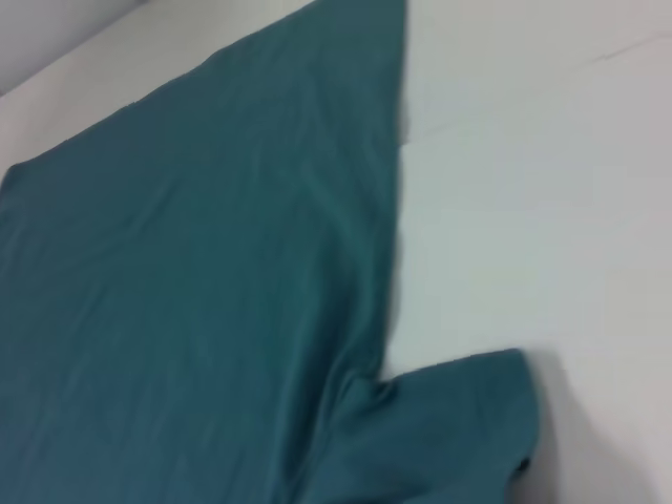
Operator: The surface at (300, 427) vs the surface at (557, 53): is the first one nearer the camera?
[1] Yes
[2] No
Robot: [1] Yes
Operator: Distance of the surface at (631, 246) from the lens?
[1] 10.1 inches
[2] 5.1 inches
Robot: [1] 10.1 inches
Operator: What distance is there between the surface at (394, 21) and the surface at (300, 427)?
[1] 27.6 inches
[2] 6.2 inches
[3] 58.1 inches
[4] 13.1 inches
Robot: [4] 13.1 inches
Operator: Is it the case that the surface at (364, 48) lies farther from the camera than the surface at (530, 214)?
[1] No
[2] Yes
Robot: [2] Yes
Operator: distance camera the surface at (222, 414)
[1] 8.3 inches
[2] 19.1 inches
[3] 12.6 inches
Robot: [3] 12.6 inches
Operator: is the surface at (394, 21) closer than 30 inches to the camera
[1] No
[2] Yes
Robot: [2] Yes
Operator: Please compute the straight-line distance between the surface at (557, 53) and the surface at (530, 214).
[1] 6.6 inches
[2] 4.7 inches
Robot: [2] 4.7 inches
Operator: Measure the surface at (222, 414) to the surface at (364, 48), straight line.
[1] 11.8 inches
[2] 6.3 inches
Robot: [1] 11.8 inches
